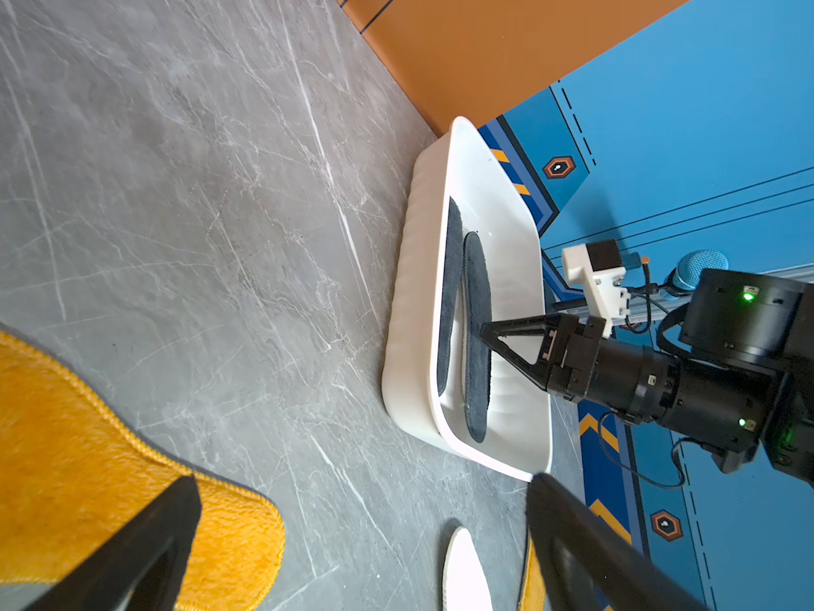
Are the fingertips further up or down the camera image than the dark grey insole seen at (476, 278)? Down.
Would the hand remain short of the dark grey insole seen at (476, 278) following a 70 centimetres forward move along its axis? No.
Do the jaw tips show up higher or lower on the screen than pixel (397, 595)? Higher.
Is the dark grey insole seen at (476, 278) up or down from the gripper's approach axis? Down.
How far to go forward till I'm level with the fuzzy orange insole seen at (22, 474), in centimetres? 3.8 centimetres.
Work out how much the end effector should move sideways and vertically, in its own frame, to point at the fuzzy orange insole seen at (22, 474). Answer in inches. Left by 5.9 inches; down by 1.7 inches.
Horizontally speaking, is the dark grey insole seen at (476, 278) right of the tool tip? Yes.
